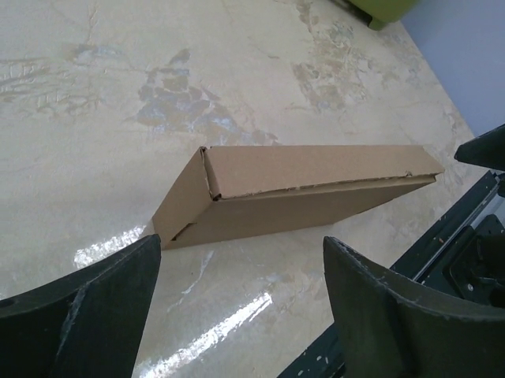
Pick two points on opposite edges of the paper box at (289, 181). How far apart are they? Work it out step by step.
True span ≈ 21.9 cm
Endpoints: (161, 202), (435, 158)
Span in the image = sqrt((435 - 161)^2 + (202 - 158)^2) = 278 px
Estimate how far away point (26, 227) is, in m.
0.220
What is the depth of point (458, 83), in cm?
64.5
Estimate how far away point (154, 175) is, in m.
0.278
